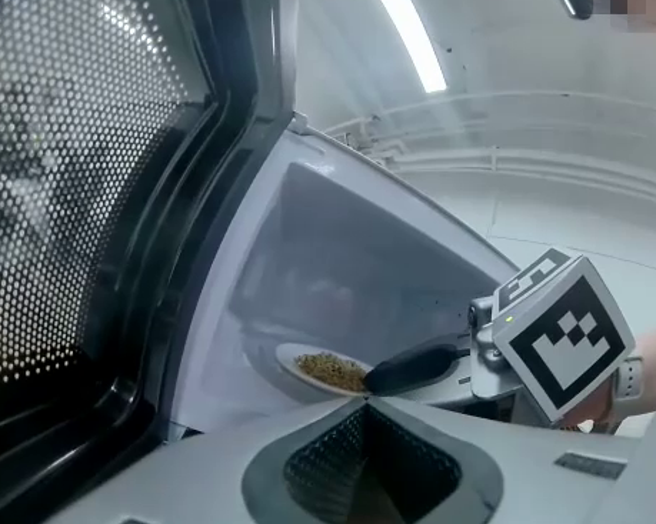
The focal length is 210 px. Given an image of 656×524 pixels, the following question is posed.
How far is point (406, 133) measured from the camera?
2.583 m

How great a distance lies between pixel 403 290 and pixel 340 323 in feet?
0.481

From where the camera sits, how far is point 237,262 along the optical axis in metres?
0.142

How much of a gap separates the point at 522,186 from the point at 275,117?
9.847 feet

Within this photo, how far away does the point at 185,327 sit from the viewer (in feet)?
0.370

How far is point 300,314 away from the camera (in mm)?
411

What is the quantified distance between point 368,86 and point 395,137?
761mm

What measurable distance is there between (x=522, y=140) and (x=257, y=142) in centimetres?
319.2

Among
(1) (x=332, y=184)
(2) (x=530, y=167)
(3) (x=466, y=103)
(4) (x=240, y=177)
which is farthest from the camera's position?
(3) (x=466, y=103)

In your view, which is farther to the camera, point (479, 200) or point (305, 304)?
point (479, 200)

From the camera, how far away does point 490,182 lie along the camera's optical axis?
2144 mm

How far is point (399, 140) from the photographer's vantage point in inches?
100.64

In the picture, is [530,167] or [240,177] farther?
[530,167]

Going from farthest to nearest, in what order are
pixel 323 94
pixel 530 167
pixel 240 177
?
pixel 323 94, pixel 530 167, pixel 240 177

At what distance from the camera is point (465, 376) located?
4.18 inches

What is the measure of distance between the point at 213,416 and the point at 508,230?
2645 mm

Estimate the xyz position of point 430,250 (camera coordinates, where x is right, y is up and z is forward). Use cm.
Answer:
(9.8, 1.3, 19.3)

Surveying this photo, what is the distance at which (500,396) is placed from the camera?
0.074m

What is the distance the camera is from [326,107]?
2940mm

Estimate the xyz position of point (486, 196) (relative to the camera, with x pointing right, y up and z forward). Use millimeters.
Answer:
(1840, 841, 2113)

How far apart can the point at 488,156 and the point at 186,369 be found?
8.651ft

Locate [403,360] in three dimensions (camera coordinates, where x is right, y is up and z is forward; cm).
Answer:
(6.7, -9.0, 17.6)

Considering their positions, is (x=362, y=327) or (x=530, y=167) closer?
(x=362, y=327)
